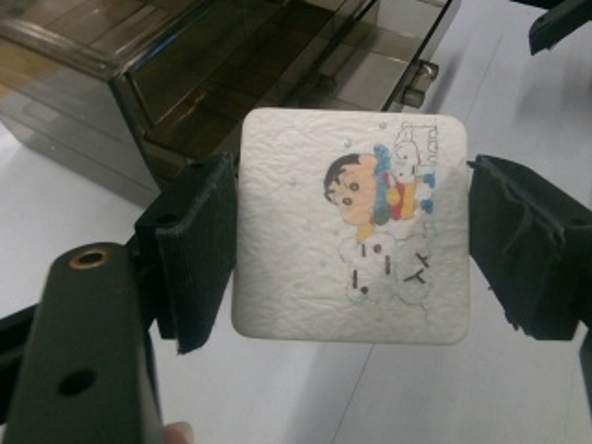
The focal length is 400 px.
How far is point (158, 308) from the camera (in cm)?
7.6
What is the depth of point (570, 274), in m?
0.073
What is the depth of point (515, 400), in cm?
18.7
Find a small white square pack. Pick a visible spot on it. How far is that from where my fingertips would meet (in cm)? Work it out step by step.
Where the fingertips would meet: pixel (343, 204), depth ≈ 10.8 cm
Small white square pack: pixel (354, 263), depth ≈ 9.3 cm
Forward = object depth − fingertip depth = 9.3 − 10.8 = -1.5 cm
Right of the fingertips ≈ 0.2 cm
Down from the fingertips ≈ 1.4 cm
Distance = √(forward² + right² + down²) = √((-1.5)² + 0.2² + 1.4²) = 2.1 cm
